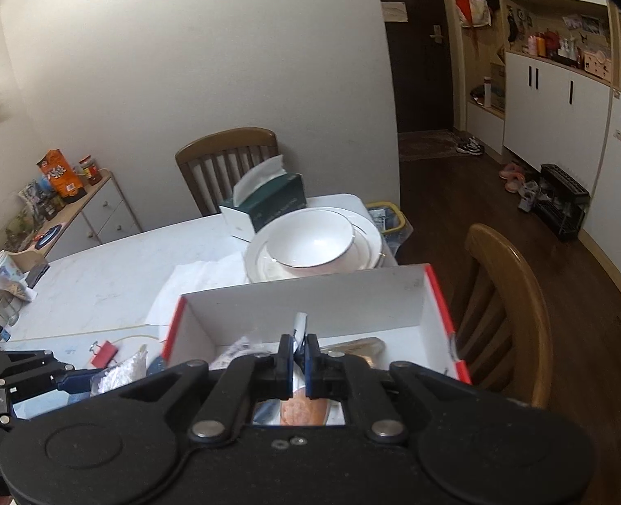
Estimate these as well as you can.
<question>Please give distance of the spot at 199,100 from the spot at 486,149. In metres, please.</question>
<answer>roughly 2.380 m</answer>
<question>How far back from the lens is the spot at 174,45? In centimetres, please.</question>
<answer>roughly 88.0 cm</answer>
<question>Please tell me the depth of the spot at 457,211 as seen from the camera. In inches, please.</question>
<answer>roughly 68.3 in</answer>
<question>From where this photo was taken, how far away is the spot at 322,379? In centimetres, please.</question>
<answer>roughly 9.4 cm</answer>
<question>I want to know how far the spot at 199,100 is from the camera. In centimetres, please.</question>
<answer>roughly 104.2 cm</answer>
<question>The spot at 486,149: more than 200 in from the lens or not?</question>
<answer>nope</answer>
